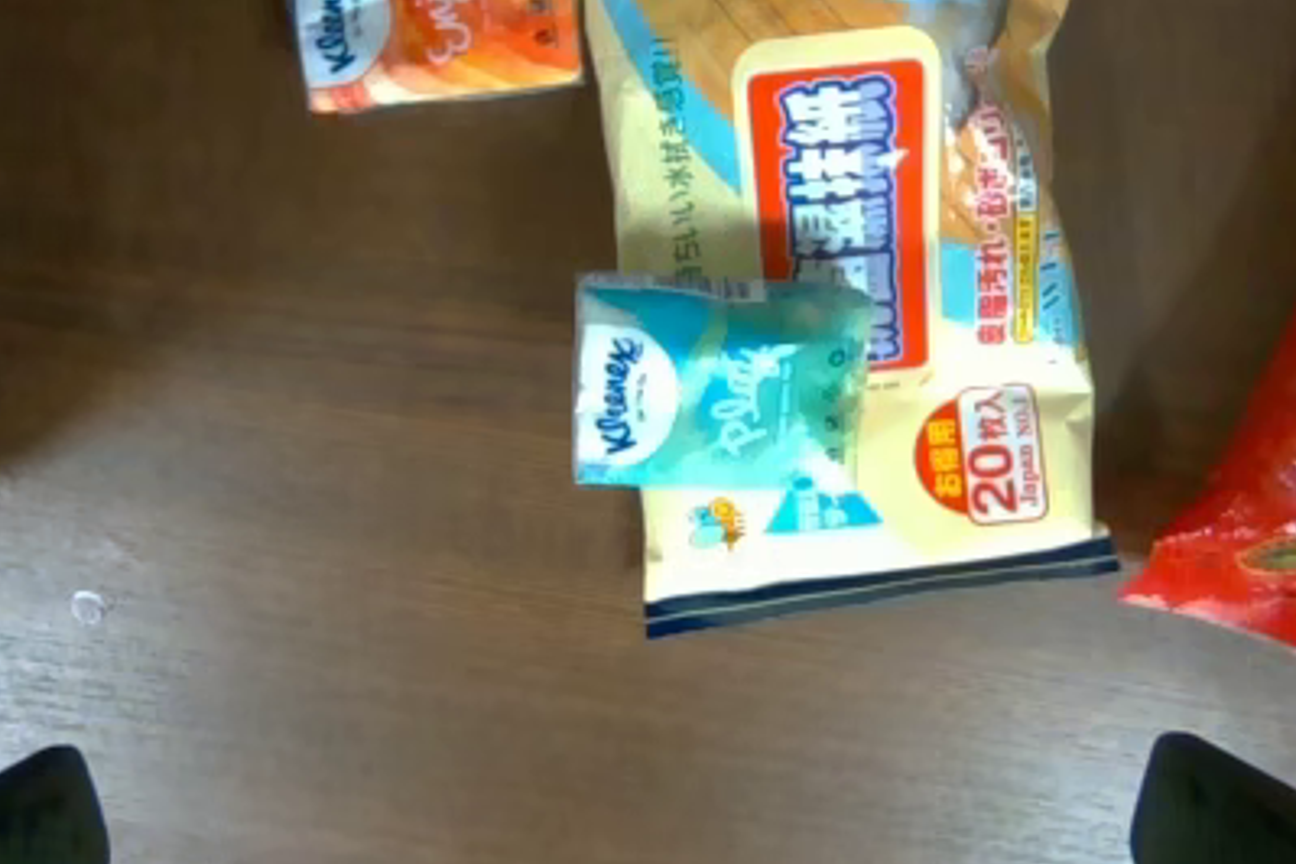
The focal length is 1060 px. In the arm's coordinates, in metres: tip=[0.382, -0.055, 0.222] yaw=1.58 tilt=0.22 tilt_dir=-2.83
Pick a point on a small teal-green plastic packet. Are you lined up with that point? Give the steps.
Small teal-green plastic packet: pixel (722, 362)
Where the gripper would land: (668, 394)
Error right in the picture: about 0.013 m
Error up in the picture: about 0.009 m
Picture right, in the arm's axes = (cos(yaw), sin(yaw)) = (cos(1.58), sin(1.58)) = (-0.009, 1.000)
Picture up, in the arm's axes = (-sin(yaw), cos(yaw)) = (-1.000, -0.009)
Move = error right * picture right + error up * picture up = 0.013 * (-0.009, 1.000) + 0.009 * (-1.000, -0.009) = (-0.009, 0.013) m
Target = tip + move = (0.382, -0.055) + (-0.009, 0.013) = (0.373, -0.042) m
Length of the move = sqrt((-0.009)^2 + 0.013^2) = 0.016 m
Lined up (within 0.02 m)? 0.016 < 0.02, so yes
